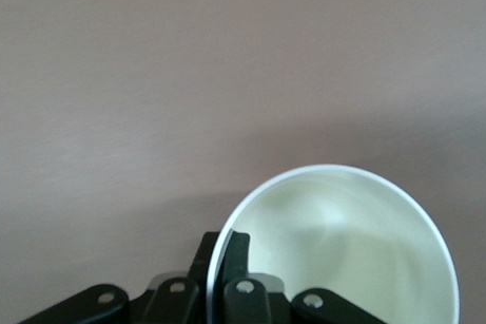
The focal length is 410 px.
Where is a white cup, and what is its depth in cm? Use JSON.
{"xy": [328, 226], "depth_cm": 19.1}
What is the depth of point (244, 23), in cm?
23.0
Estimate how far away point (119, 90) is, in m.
0.227
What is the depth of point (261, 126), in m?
0.225
